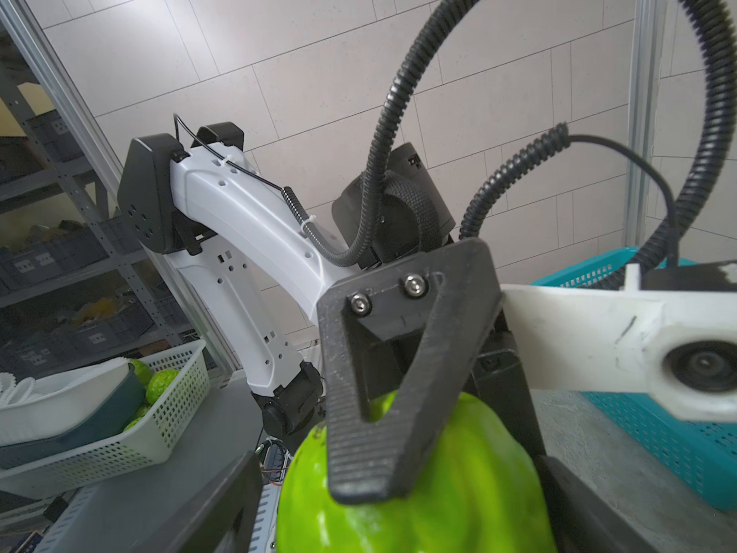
Which side border of the image, left or right, has less space between it and the ribbed black hose located at (725, 83)? Answer: right
Which half of the picture would contain the part of the blue basket located at (734, 461), right or left, after a flip that keeps the left and right edges where they are? Answer: right
Suppose someone pokes the blue basket located at (734, 461) so it slides right in the picture; does it go toward the centre or away from the centre of the frame? Answer: away from the centre
